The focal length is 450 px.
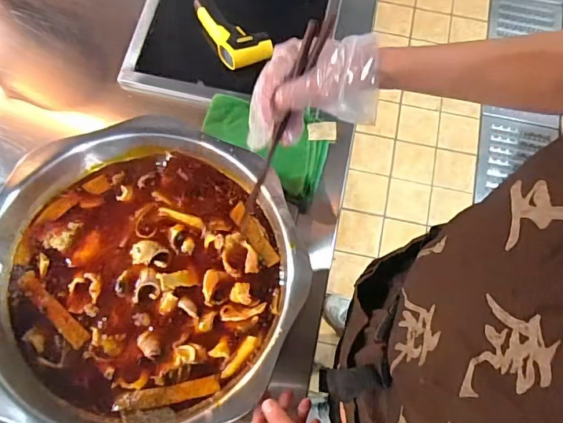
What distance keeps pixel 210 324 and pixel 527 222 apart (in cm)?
40.9

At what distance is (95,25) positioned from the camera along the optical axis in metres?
0.811

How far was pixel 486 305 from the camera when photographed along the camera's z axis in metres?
0.256

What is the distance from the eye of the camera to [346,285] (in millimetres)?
1445

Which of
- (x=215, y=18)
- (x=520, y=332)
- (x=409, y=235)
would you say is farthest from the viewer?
(x=409, y=235)

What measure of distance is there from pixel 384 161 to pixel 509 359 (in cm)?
143.2

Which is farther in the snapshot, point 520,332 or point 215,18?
point 215,18

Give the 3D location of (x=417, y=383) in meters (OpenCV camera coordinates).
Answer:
(0.088, 0.111, 0.279)

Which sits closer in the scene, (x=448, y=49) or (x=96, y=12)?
(x=448, y=49)

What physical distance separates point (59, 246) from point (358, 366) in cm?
40.9

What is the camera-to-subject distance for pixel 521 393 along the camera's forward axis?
201 mm

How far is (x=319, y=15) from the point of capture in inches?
32.39

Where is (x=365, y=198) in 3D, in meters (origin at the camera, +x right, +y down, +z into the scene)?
(0.296, -0.043, 1.565)

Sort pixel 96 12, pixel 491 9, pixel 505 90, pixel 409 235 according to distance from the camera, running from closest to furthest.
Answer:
1. pixel 505 90
2. pixel 96 12
3. pixel 409 235
4. pixel 491 9

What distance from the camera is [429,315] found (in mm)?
302

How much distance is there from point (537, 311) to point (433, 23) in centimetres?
192.6

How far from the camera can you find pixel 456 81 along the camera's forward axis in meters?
0.433

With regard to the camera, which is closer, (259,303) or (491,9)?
(259,303)

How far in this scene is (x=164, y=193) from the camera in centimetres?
60.5

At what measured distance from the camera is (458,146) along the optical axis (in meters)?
1.652

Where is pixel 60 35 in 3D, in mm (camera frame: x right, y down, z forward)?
(-375, -298, 793)

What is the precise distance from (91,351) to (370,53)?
46.5 centimetres

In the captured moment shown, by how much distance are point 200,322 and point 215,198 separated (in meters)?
0.162
